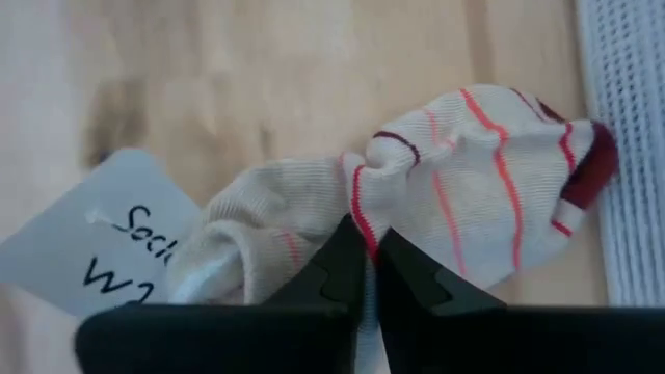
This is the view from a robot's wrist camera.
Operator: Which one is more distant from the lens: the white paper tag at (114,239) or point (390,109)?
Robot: Point (390,109).
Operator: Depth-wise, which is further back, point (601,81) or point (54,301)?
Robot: Point (601,81).
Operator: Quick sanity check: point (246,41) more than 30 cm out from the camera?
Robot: No.
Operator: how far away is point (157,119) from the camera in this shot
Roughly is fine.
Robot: 11 cm.
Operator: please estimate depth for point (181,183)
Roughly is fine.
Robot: 12 cm.
